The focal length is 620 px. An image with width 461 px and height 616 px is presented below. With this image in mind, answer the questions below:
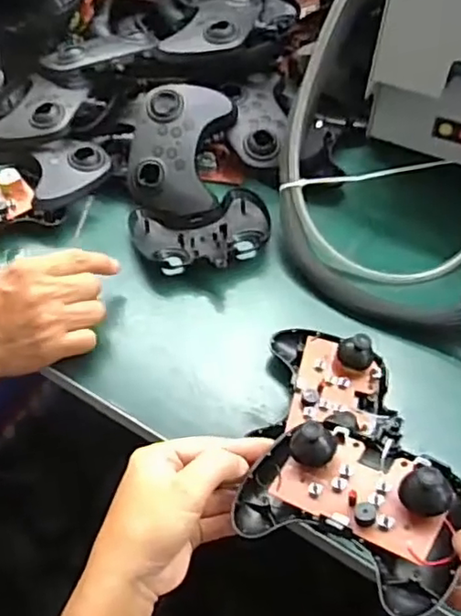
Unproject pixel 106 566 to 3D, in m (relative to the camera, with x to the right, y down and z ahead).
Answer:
(-0.066, 0.137, 0.307)

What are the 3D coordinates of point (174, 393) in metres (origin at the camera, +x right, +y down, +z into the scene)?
(-0.045, 0.069, 0.487)

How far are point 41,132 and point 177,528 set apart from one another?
429 millimetres

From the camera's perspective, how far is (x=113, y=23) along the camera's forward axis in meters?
0.729

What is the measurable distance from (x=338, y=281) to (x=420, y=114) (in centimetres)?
18.7

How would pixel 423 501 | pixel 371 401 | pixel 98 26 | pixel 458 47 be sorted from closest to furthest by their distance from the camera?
pixel 423 501
pixel 371 401
pixel 458 47
pixel 98 26

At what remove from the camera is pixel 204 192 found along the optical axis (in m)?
0.592

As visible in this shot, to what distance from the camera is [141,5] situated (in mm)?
729

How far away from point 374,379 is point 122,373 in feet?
0.647

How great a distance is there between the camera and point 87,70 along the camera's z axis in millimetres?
641

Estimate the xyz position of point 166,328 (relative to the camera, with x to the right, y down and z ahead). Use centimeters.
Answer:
(-5.6, 1.9, 53.0)

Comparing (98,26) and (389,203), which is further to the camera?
(98,26)

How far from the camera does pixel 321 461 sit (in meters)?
0.358

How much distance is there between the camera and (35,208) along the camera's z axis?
57.3 centimetres

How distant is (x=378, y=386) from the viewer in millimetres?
460

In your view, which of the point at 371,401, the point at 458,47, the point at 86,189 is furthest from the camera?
the point at 86,189

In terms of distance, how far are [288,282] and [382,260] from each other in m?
0.086

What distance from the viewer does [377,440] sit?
0.378 meters

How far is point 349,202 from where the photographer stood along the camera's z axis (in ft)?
2.021

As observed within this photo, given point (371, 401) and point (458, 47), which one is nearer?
point (371, 401)

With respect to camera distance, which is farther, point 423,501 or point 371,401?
point 371,401

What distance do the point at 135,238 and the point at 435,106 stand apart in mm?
298

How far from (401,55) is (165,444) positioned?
0.381 meters
